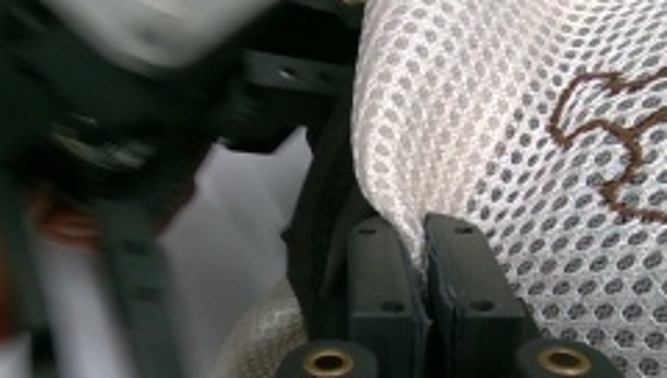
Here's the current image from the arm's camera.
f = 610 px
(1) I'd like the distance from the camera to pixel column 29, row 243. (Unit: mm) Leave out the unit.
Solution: 120
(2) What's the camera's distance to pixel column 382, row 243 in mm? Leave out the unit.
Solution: 95
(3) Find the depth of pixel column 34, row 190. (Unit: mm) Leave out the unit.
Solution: 125
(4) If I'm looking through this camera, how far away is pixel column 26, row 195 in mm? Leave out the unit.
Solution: 123
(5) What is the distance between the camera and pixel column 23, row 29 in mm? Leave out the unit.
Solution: 112
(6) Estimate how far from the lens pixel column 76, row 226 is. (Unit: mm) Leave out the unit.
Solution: 132
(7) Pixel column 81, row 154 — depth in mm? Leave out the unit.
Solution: 120
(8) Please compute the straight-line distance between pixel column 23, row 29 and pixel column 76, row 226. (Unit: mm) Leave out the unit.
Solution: 42
